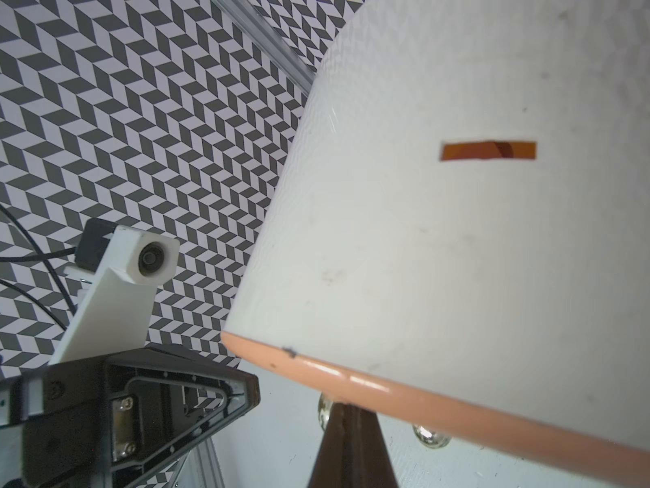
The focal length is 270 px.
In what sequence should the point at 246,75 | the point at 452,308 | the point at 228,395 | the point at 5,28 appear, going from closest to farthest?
the point at 452,308
the point at 228,395
the point at 5,28
the point at 246,75

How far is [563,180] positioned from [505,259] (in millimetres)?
22

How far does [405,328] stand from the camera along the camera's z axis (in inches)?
2.44

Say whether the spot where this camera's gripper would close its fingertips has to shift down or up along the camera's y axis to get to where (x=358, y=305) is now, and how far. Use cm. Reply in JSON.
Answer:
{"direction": "up", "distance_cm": 4.0}

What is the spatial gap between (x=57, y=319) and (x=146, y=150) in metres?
0.296

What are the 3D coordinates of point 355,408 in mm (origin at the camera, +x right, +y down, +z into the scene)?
(9, 45, 78)

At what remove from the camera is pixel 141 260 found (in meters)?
0.175

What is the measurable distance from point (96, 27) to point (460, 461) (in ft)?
2.217

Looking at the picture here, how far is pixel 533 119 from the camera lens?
0.069 m

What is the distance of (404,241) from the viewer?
0.070m

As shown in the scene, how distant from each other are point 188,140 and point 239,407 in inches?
18.86

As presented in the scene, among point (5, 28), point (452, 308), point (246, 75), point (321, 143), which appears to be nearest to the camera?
point (452, 308)

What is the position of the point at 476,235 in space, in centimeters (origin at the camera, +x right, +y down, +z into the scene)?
(3.6, -0.2, 6.3)

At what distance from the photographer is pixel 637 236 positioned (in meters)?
0.052

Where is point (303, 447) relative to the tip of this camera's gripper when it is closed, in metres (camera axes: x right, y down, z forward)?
(-0.036, 0.207, 0.273)

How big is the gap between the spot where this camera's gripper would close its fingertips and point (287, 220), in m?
0.068

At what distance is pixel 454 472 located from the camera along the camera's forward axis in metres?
0.236

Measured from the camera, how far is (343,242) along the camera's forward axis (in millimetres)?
80

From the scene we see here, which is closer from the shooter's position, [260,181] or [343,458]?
[343,458]

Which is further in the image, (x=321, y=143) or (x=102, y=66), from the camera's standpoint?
(x=102, y=66)

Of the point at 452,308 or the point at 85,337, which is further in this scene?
the point at 85,337

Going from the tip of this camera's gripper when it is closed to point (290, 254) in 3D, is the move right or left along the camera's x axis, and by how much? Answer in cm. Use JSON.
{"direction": "left", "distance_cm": 1.9}

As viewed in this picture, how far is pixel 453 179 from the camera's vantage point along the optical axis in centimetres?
7.1

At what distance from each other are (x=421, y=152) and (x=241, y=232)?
1.813ft

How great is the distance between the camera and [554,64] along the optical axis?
7.2 centimetres

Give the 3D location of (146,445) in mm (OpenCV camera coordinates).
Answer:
(-99, 105, 150)

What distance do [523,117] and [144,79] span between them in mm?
555
